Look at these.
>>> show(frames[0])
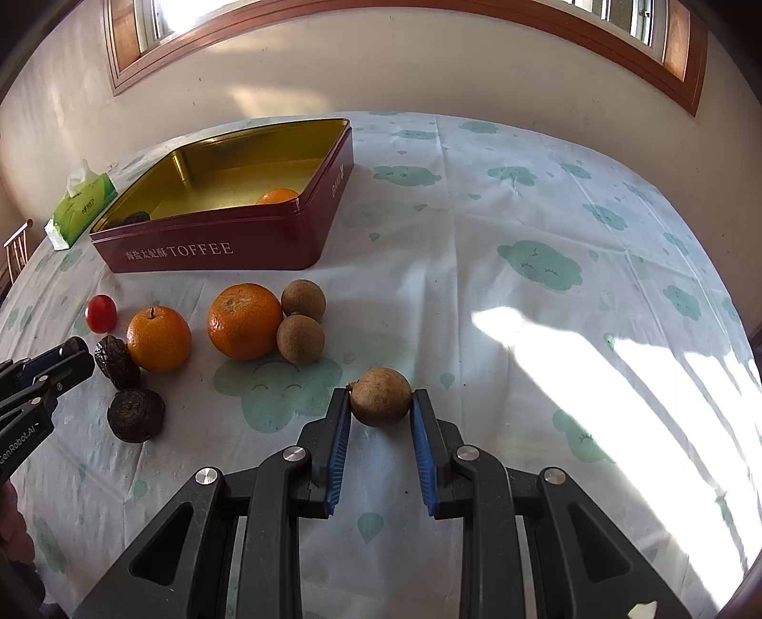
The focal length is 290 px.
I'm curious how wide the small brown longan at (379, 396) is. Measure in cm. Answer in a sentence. The small brown longan at (379, 396) is approximately 2.4 cm in width.
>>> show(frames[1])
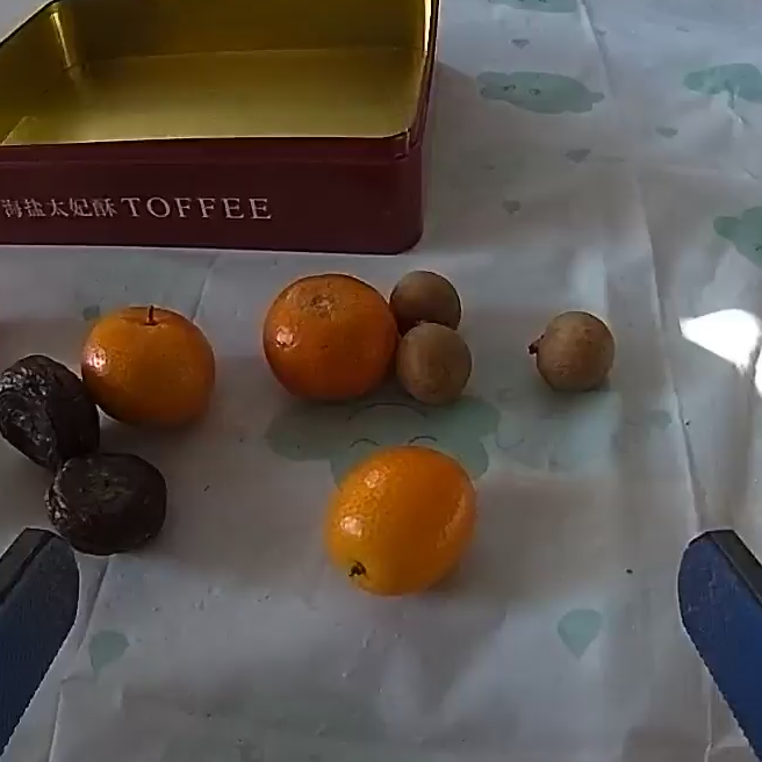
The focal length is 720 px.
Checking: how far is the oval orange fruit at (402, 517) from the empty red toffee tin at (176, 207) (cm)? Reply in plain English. Straight-line distance, the oval orange fruit at (402, 517) to the empty red toffee tin at (176, 207): 15.7 cm.
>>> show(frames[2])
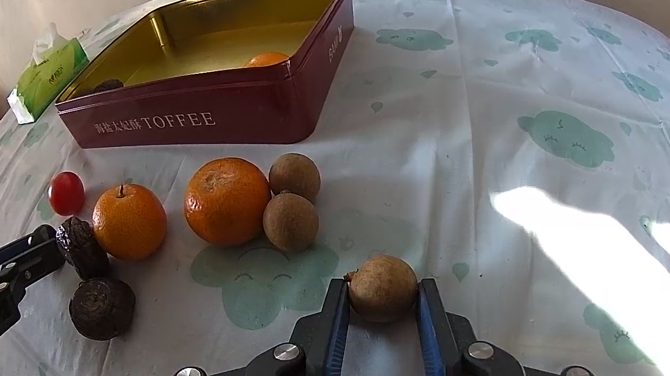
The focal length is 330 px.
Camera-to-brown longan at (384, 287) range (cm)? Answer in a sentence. In camera coordinates, the brown longan at (384, 287) has a depth of 10.8 cm.
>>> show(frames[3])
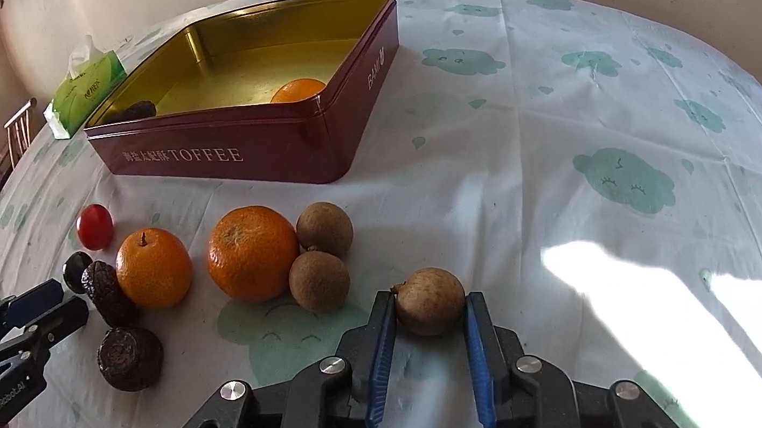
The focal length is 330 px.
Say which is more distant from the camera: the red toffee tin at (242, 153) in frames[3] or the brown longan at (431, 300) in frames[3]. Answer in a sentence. For the red toffee tin at (242, 153) in frames[3] versus the brown longan at (431, 300) in frames[3], the deeper object is the red toffee tin.
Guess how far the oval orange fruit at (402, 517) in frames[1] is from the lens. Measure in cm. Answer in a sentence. From where the picture was taken, the oval orange fruit at (402, 517) in frames[1] is about 16.7 cm away.
